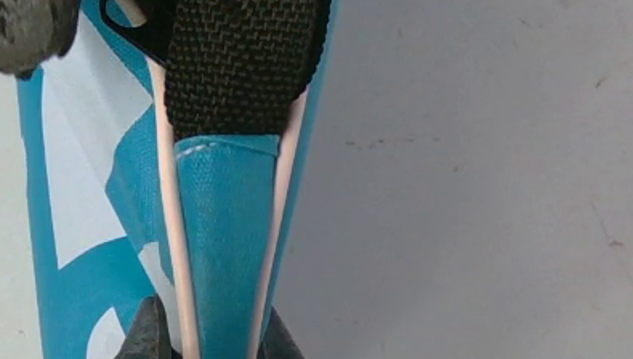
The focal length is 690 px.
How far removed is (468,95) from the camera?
38.1cm

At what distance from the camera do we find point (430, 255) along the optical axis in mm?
359

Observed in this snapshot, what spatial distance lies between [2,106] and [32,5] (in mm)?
249

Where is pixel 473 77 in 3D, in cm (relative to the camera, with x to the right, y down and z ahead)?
(8.1, -5.3, 38.4)

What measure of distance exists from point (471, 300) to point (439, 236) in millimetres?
36

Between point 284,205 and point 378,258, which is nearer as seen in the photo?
point 284,205

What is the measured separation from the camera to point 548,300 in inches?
14.73

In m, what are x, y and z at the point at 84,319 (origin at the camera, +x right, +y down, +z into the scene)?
(-0.060, 0.036, 0.171)

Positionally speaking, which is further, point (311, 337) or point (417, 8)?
point (417, 8)

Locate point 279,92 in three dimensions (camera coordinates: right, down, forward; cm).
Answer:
(-0.6, -1.2, 10.1)

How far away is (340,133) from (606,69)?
0.523ft

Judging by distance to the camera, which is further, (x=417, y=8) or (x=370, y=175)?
(x=417, y=8)

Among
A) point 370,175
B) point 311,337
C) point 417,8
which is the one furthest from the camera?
point 417,8

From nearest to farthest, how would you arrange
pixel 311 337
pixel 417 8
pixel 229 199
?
pixel 229 199 → pixel 311 337 → pixel 417 8

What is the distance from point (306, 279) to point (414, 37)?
0.458 ft

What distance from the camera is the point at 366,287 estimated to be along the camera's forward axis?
0.346 metres

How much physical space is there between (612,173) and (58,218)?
0.316 m

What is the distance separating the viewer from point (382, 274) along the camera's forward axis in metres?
0.349

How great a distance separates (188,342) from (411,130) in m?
0.284

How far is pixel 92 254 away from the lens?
0.554 feet

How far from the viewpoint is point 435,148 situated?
1.214ft

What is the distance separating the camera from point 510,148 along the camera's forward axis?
383 millimetres

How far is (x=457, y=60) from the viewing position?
383 mm
